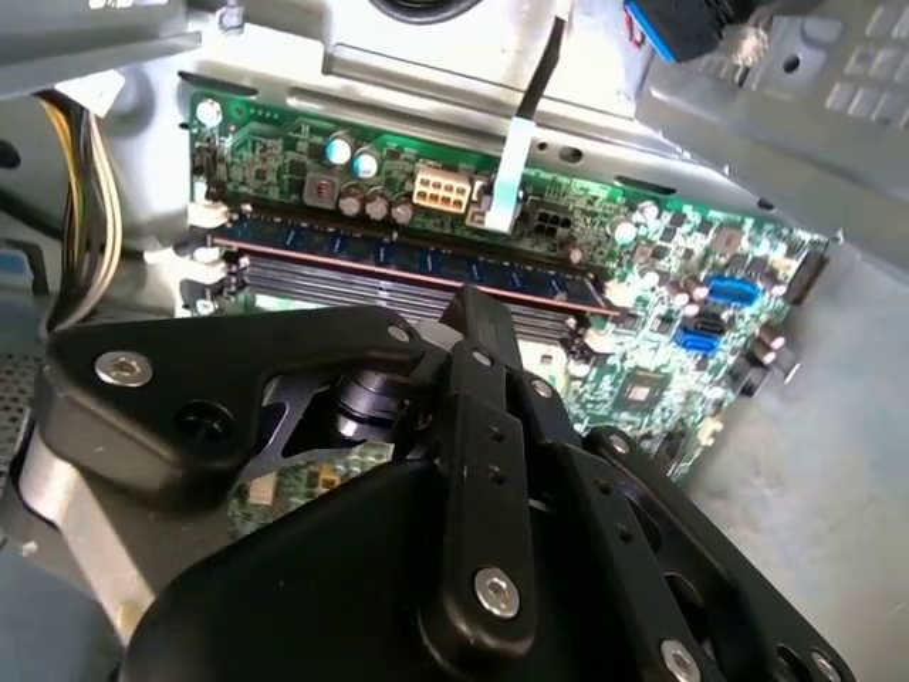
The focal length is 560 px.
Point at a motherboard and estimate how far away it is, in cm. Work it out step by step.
Location: (651, 299)
Edge pixels: (234, 215), (795, 367)
Size in pixels = √((795 - 234)² + (367 - 215)²) = 581 px
True size ≈ 23.1 cm
Depth = focal length × true size / size in pixels = 560 × 23.1 / 581 = 22.3 cm
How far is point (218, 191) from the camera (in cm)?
19.2
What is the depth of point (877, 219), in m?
0.10
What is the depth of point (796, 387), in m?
0.24
